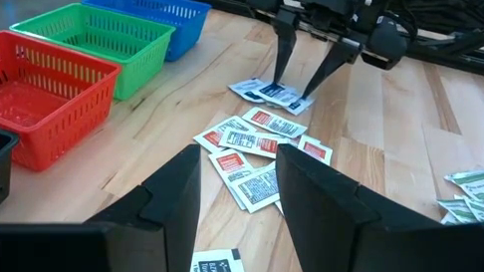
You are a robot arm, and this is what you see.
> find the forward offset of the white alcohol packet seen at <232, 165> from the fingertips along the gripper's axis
Approx. 15.5 centimeters
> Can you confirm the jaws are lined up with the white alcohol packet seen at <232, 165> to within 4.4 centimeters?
No
